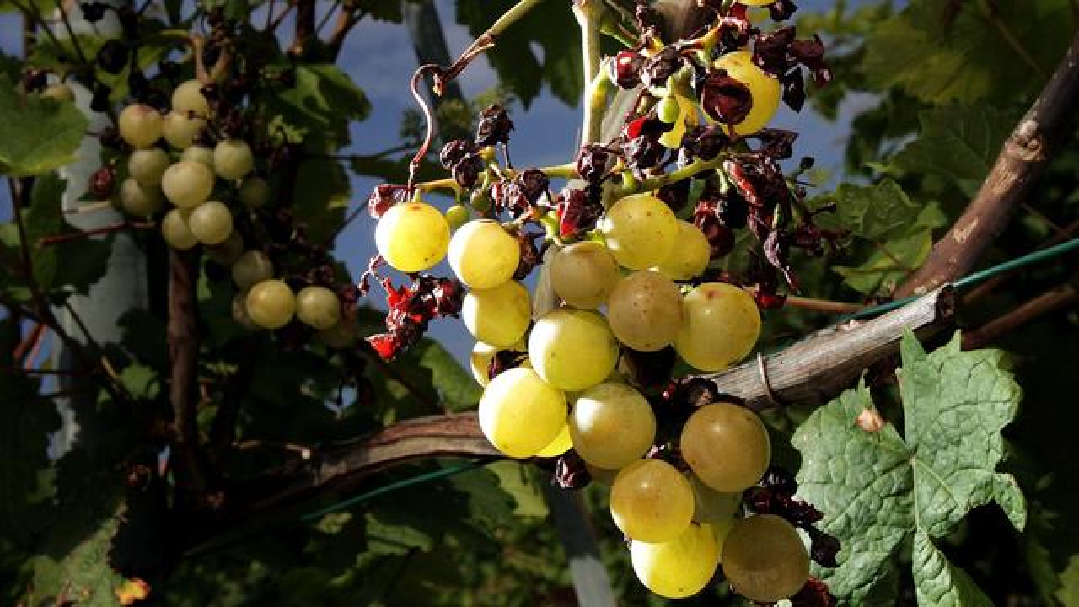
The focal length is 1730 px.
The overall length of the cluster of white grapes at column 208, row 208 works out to 3.8 in.
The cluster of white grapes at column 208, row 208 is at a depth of 20.8 in.
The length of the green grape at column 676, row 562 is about 0.7 in.
